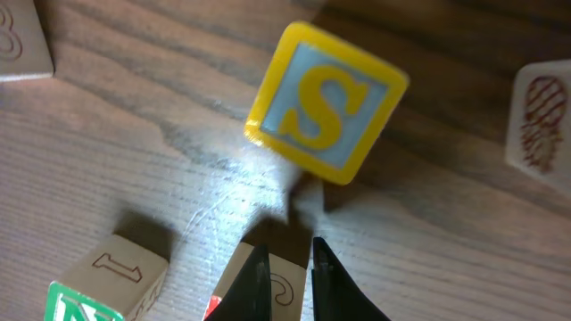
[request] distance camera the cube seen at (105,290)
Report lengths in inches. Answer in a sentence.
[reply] The distance between the lens and the cube seen at (105,290) is 4.2 in.
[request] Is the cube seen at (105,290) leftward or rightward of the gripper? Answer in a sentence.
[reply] Compared with the jaws, the cube seen at (105,290) is off to the left.
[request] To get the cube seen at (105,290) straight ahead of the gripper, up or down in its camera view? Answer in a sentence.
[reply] For pointing at the cube seen at (105,290), the required shift in the wrist image is down.
